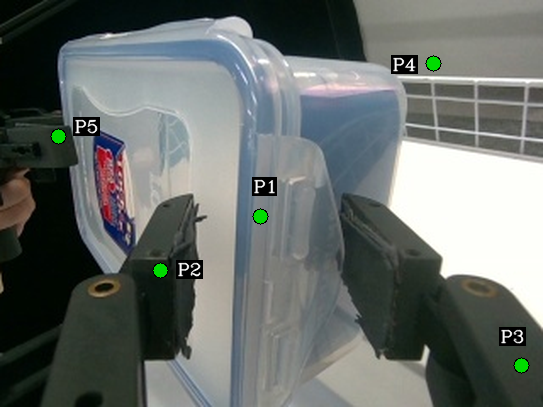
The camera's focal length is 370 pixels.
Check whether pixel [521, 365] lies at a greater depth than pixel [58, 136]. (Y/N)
N
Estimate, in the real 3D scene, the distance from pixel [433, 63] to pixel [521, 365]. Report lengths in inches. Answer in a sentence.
The distance separating pixel [433, 63] and pixel [521, 365] is roughly 72.2 in.
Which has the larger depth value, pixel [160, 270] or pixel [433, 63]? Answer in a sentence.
Checking pixel [160, 270] against pixel [433, 63], the farther from the camera turns out to be pixel [433, 63].
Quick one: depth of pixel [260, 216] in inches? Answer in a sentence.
Pixel [260, 216] appears at a camera distance of 3.1 in.
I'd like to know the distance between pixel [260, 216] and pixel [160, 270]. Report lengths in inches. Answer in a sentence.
The 3D distance between pixel [260, 216] and pixel [160, 270] comes to 0.9 in.
